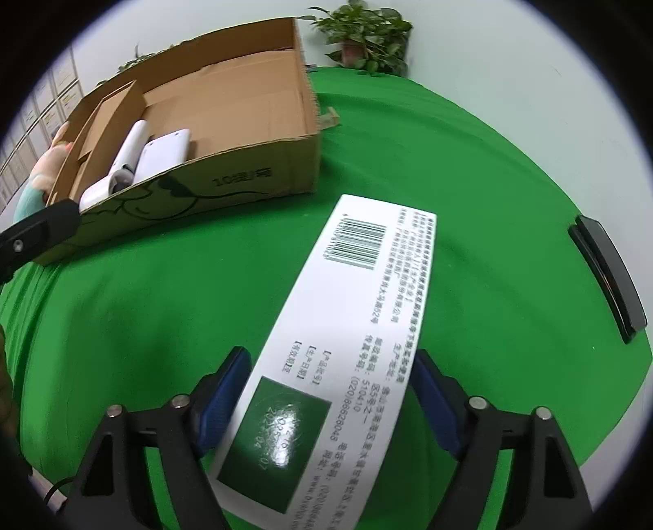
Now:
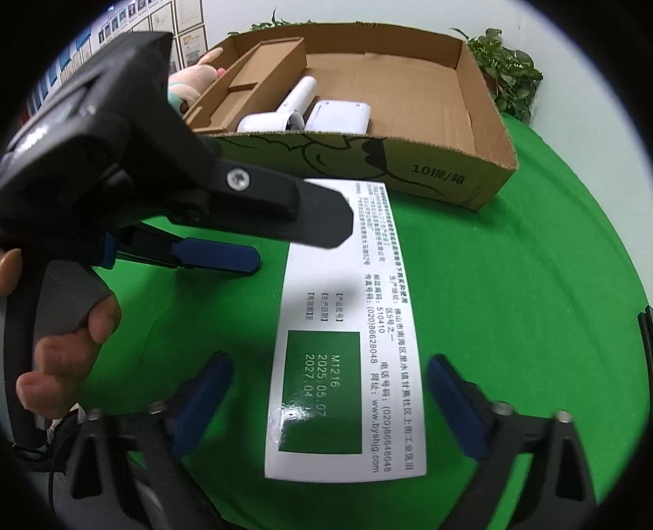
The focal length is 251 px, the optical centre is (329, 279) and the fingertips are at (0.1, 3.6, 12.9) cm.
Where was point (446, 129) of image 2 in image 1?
[271, 118]
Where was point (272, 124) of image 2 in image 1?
[101, 193]
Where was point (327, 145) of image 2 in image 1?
[134, 198]
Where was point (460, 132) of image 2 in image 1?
[288, 115]
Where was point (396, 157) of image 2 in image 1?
[193, 181]
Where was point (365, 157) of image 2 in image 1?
[170, 193]
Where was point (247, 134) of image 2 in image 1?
[81, 214]
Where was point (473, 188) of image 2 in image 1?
[287, 172]
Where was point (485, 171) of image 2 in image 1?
[283, 152]
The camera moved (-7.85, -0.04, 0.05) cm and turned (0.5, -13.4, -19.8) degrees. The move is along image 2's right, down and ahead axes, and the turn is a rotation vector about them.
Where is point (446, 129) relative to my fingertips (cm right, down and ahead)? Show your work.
In image 1: (271, 118)
Lens distortion: too large to triangulate
Estimated depth: about 21.9 cm
Right of the camera: about 13.0 cm
Down from the camera: about -16.7 cm
Offset = (right, down, depth) - fingertips = (13.0, -16.7, 21.9) - (0.1, 3.6, 12.9) = (12.9, -20.3, 9.0) cm
Between the fingers? no
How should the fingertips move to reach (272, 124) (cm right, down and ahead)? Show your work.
In image 1: (101, 193)
Lens distortion: too large to triangulate
Estimated depth: about 18.2 cm
Right of the camera: about -4.8 cm
Down from the camera: about -13.3 cm
Offset = (right, down, depth) - fingertips = (-4.8, -13.3, 18.2) - (0.1, 3.6, 12.9) = (-4.9, -16.9, 5.3) cm
Between the fingers? no
